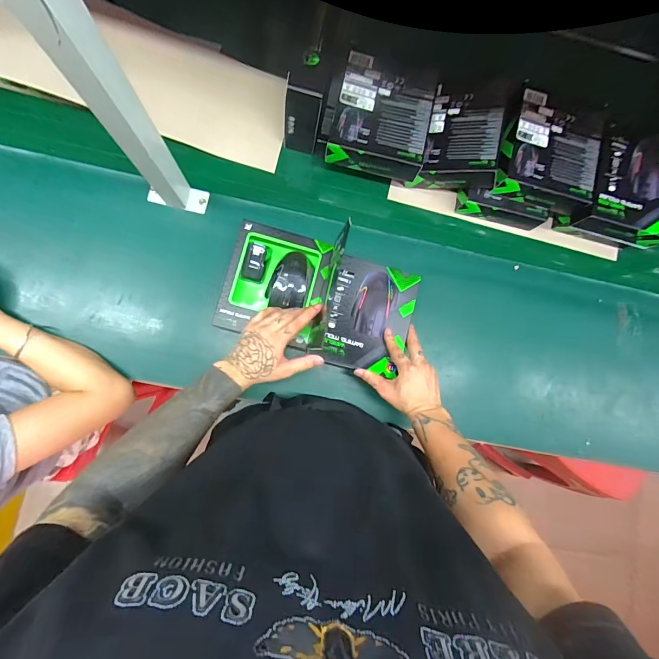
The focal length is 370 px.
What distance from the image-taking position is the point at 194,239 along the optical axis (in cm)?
65.3

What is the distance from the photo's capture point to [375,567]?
0.809ft

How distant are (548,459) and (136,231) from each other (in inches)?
47.18

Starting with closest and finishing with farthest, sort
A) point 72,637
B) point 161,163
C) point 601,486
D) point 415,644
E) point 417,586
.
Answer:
point 72,637 → point 415,644 → point 417,586 → point 161,163 → point 601,486

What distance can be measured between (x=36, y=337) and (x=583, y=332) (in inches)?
36.55

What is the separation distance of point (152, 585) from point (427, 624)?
6.09 inches

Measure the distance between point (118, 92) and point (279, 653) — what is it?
19.38 inches

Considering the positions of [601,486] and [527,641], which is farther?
[601,486]

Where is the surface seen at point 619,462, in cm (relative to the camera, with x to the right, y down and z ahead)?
(55.7, 25.6, 70.6)

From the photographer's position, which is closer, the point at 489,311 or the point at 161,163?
the point at 161,163

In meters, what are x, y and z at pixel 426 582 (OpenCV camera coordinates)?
(0.063, 0.164, 0.238)

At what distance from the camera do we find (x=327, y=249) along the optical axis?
607 millimetres

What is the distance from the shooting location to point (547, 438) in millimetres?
696

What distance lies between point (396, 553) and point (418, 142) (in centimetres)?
56.8

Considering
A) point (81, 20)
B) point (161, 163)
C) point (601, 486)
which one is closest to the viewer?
point (81, 20)

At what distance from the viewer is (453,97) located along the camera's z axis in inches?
24.94

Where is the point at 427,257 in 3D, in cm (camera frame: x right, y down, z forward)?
(17.6, -12.8, 65.5)

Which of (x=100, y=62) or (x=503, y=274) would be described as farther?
(x=503, y=274)

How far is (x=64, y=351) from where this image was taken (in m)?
0.566

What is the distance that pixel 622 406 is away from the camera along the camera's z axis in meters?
0.690

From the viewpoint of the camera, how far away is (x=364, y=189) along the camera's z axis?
75.2cm

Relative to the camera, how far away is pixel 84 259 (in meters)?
0.613

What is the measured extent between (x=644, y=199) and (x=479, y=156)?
0.286 m
